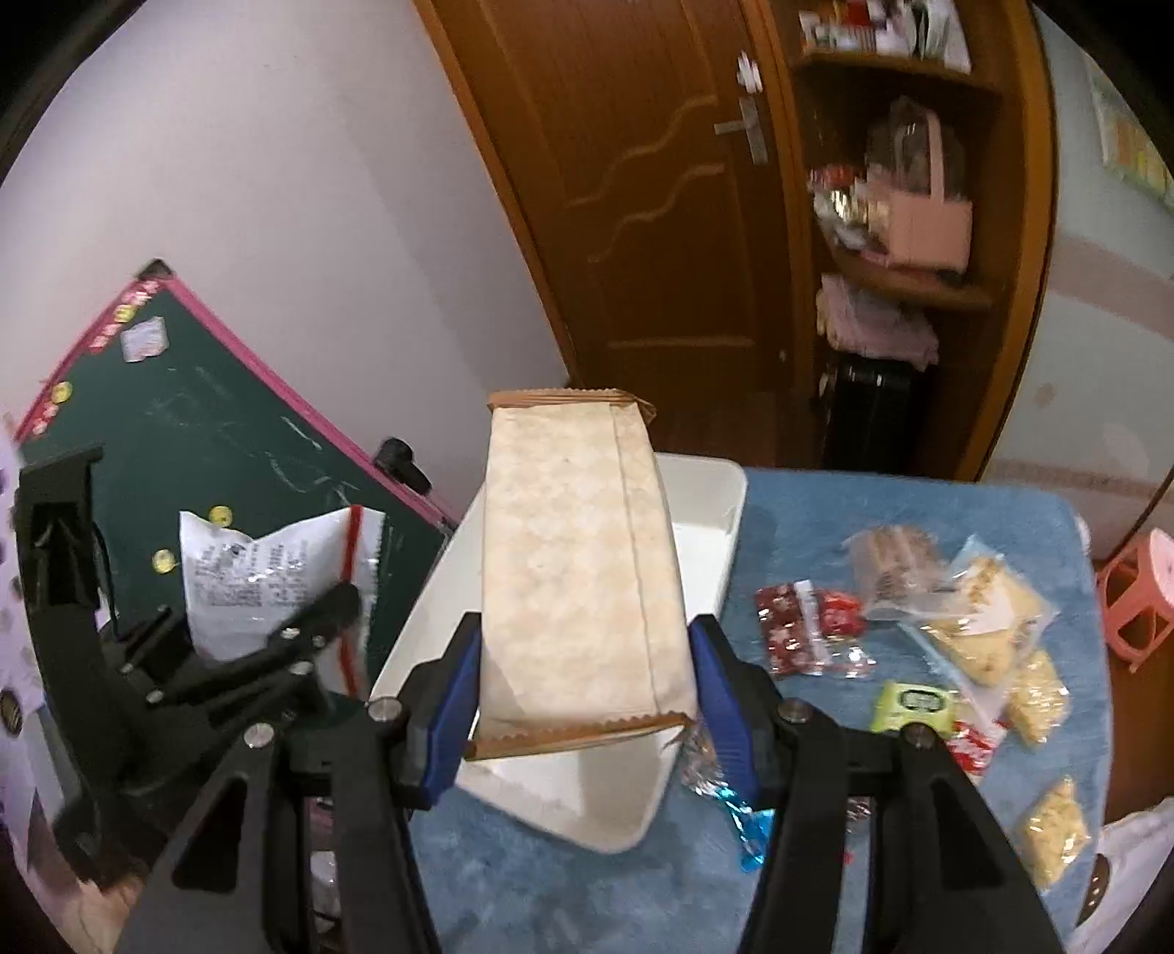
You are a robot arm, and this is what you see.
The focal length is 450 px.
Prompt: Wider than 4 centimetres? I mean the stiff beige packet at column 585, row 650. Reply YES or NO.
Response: YES

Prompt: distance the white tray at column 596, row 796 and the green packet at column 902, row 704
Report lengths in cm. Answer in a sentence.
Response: The Euclidean distance from the white tray at column 596, row 796 to the green packet at column 902, row 704 measures 25.2 centimetres.

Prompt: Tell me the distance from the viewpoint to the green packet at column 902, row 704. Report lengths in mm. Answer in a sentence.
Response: The green packet at column 902, row 704 lies at roughly 261 millimetres from the camera.

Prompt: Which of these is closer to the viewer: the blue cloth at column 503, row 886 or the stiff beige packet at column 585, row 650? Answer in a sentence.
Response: In this photo, of the blue cloth at column 503, row 886 and the stiff beige packet at column 585, row 650, the one closer to the camera is the stiff beige packet.

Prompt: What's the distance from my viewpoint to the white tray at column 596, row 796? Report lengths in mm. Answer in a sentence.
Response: From where the picture was taken, the white tray at column 596, row 796 is about 298 millimetres away.

